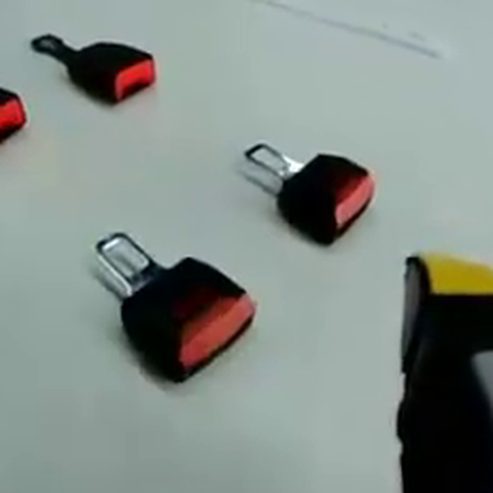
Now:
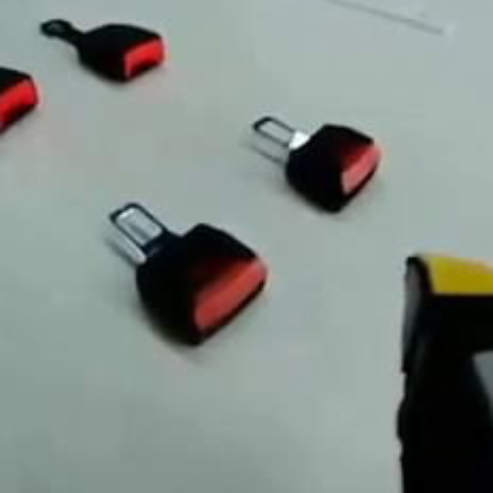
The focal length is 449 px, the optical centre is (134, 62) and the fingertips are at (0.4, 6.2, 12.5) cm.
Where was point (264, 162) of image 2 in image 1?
[256, 191]
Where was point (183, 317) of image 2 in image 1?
[168, 354]
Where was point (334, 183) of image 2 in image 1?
[327, 216]
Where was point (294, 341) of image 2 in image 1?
[281, 376]
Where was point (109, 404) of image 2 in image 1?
[93, 438]
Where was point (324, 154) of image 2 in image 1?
[317, 185]
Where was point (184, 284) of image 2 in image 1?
[170, 320]
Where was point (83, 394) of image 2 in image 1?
[67, 427]
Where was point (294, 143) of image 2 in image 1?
[287, 172]
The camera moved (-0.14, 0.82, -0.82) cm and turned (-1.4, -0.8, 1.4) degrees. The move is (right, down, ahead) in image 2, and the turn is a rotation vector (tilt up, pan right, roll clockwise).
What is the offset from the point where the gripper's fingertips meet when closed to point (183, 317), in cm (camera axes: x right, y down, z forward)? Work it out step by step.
Same point in image 1: (168, 354)
Lens distortion: too large to triangulate
Estimated depth ≈ 17.2 cm
Right of the camera ≈ 2.1 cm
Down from the camera ≈ 11.1 cm
From the fingertips = (right, down, depth) - fingertips = (2.1, 11.1, 17.2) - (0.4, 6.2, 12.5) = (1.7, 4.9, 4.7) cm
Between the fingers? no
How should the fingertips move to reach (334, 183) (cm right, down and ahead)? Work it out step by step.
Same point in image 1: (327, 216)
Lens distortion: too large to triangulate
Estimated depth ≈ 23.2 cm
Right of the camera ≈ 11.5 cm
Down from the camera ≈ 6.9 cm
From the fingertips = (right, down, depth) - fingertips = (11.5, 6.9, 23.2) - (0.4, 6.2, 12.5) = (11.1, 0.7, 10.7) cm
Between the fingers? no
